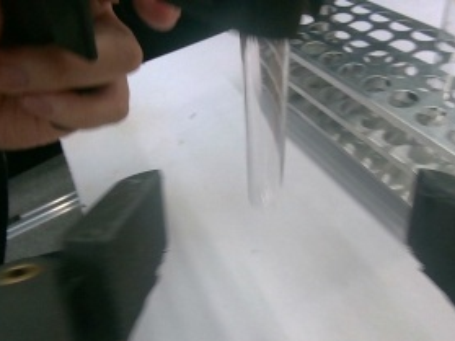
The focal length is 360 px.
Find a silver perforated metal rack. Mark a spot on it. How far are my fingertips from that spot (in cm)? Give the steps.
Where the fingertips would meet: at (290, 216), depth ≈ 11.2 cm
Silver perforated metal rack: at (415, 101), depth ≈ 21.8 cm
Ahead = object depth - fingertip depth = 21.8 - 11.2 = 10.6 cm
Right of the fingertips ≈ 8.6 cm
Down from the fingertips ≈ -6.4 cm
Straight-line distance = √(ahead² + right² + down²) = √(10.6² + 8.6² + (-6.4)²) = 15.1 cm
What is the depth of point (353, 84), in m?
0.241
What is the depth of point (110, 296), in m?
0.070
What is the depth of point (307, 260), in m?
0.241
